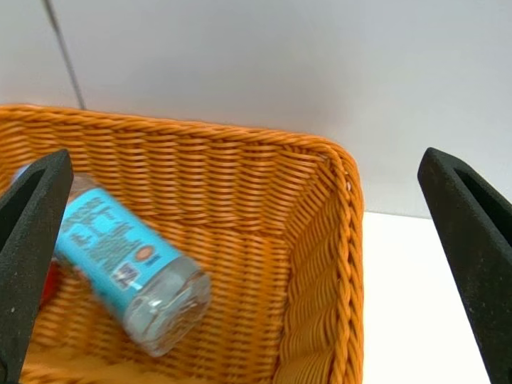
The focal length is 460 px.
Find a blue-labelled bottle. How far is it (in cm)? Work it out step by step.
Pixel: (121, 259)
Edge pixels: (93, 292), (155, 232)
Apparent size = sqrt((155 - 93)^2 + (292 - 232)^2) = 86 px
Physical size ≈ 5.4 cm
Distance from the camera = focal length * physical size / apparent size = 460 * 5.4 / 86 = 28.9 cm
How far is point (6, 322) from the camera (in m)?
0.080
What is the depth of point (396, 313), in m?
0.332
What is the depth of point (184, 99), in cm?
32.9
